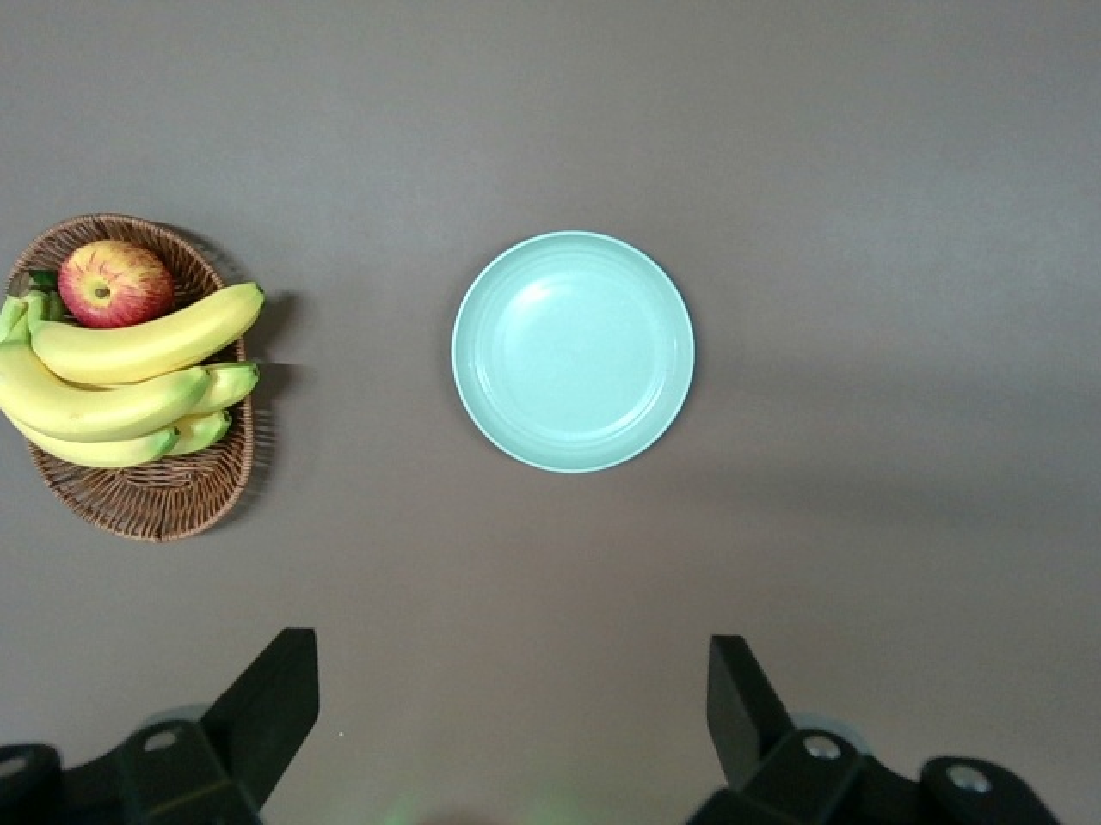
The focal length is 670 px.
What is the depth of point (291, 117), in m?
0.547
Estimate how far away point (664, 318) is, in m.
0.557
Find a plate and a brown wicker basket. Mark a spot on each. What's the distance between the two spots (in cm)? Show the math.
Plate: pixel (572, 342), depth: about 57.0 cm
Brown wicker basket: pixel (166, 499), depth: about 60.5 cm
Gap across the image: about 39.5 cm
Depth gap = 60.5 - 57.0 = 3.5 cm
Distance = sqrt(gap across the image^2 + depth gap^2) = sqrt(39.5^2 + 3.5^2) = 39.7 cm
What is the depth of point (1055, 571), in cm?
60.0
